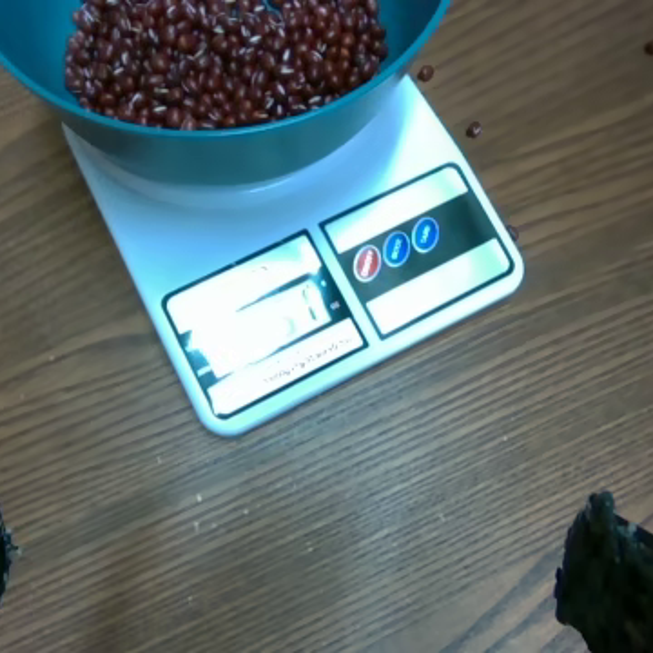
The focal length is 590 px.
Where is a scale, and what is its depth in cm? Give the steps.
Position in the image: (303, 271)
Edge pixels: (138, 288), (446, 134)
Apparent size = sqrt((446 - 138)^2 + (288 - 134)^2) = 344 px
True size ≈ 15.0 cm
Depth = focal length * true size / apparent size = 590 * 15.0 / 344 = 25.7 cm
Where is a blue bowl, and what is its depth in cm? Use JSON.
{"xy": [247, 155], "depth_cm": 19.4}
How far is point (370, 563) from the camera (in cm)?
23.2
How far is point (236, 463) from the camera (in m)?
0.24
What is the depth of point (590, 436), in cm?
24.7
